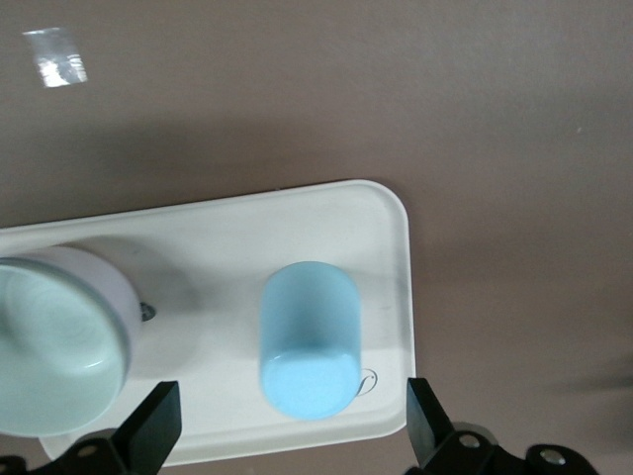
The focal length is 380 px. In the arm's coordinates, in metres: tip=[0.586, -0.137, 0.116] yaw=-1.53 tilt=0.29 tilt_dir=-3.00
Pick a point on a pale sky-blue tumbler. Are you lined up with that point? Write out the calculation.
Pale sky-blue tumbler: at (309, 338)
Where the gripper would land: (297, 326)
Offset right in the image ~ 0.007 m
Offset up in the image ~ -0.001 m
Image right, in the arm's axes = (cos(yaw), sin(yaw)) = (cos(-1.53), sin(-1.53)) = (0.041, -0.999)
Image up, in the arm's axes = (-sin(yaw), cos(yaw)) = (0.999, 0.041)
Move = offset right * image right + offset up * image up = 0.007 * (0.041, -0.999) + (-0.001) * (0.999, 0.041) = (-0.001, -0.007) m
New position = tip + move = (0.586, -0.137) + (-0.001, -0.007) = (0.585, -0.144) m
Distance to move = sqrt((-0.001)**2 + (-0.007)**2) = 0.007 m
Lined up (within 0.02 m)? 0.007 < 0.02, so yes
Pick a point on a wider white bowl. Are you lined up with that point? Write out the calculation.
Wider white bowl: at (55, 352)
Where the gripper would land: (297, 326)
Offset right in the image ~ -0.177 m
Offset up in the image ~ -0.051 m
Image right, in the arm's axes = (cos(yaw), sin(yaw)) = (cos(-1.53), sin(-1.53)) = (0.041, -0.999)
Image up, in the arm's axes = (-sin(yaw), cos(yaw)) = (0.999, 0.041)
Move = offset right * image right + offset up * image up = -0.177 * (0.041, -0.999) + (-0.051) * (0.999, 0.041) = (-0.058, 0.175) m
New position = tip + move = (0.586, -0.137) + (-0.058, 0.175) = (0.528, 0.038) m
Distance to move = sqrt((-0.058)**2 + 0.175**2) = 0.184 m
Lined up (within 0.02 m)? 0.184 >= 0.02, so no
